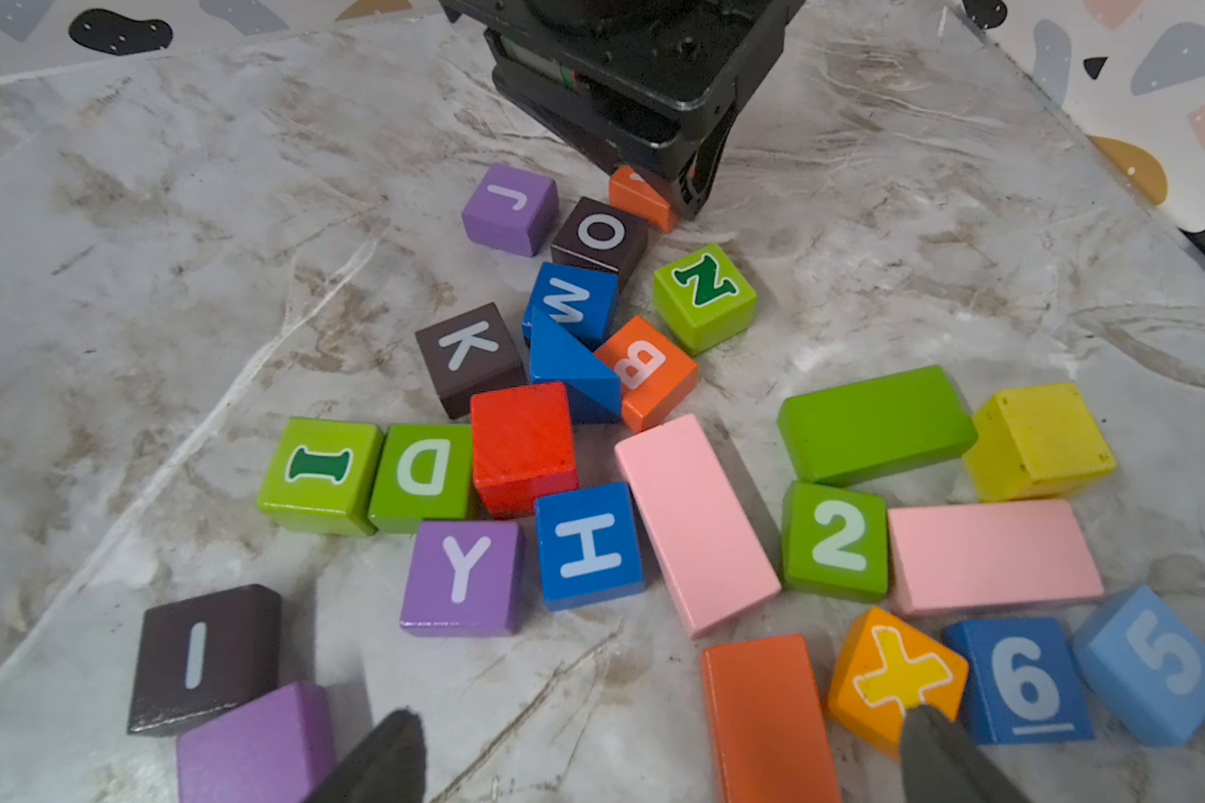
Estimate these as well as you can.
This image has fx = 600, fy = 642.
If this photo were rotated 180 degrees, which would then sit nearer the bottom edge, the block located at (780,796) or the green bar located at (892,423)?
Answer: the green bar
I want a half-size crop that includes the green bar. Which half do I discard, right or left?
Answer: left
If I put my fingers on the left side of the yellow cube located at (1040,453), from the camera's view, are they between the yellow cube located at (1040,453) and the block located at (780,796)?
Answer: yes
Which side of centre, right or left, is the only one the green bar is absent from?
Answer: left
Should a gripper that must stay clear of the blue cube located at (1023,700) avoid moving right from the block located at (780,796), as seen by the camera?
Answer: yes
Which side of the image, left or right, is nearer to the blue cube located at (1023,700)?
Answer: right
